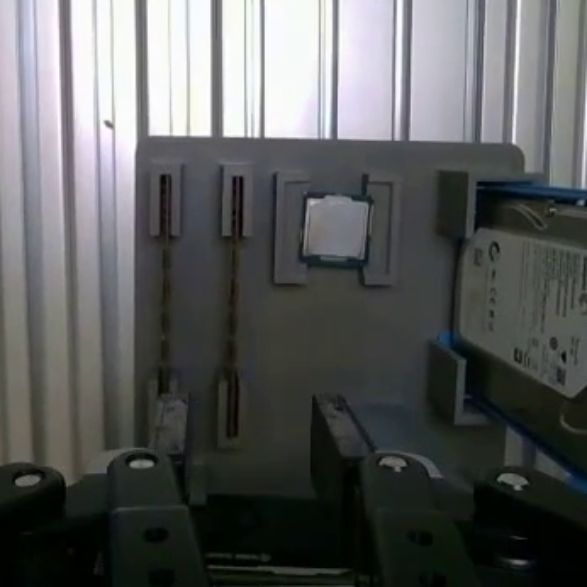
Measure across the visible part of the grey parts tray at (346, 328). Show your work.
Real size ~ 16.9 cm
Opposite edges: (136, 313), (448, 320)
Apparent size = sqrt((448 - 136)**2 + (320 - 313)**2) = 312 px
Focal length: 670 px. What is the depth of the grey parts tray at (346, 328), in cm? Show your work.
Distance from the camera = focal length * real size / apparent size = 670 * 16.9 / 312 = 36.3 cm
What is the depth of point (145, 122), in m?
0.357
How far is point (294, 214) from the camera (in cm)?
34.8
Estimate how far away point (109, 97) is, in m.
0.356
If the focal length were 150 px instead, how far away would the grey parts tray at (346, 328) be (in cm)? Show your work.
Distance from the camera = focal length * real size / apparent size = 150 * 16.9 / 312 = 8.1 cm
